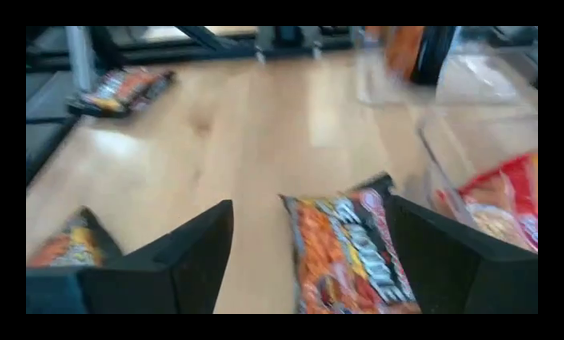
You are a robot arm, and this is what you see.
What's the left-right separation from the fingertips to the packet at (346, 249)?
1.7 inches right
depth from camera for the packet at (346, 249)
8.5 inches
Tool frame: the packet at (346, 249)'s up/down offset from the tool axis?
3.3 inches down
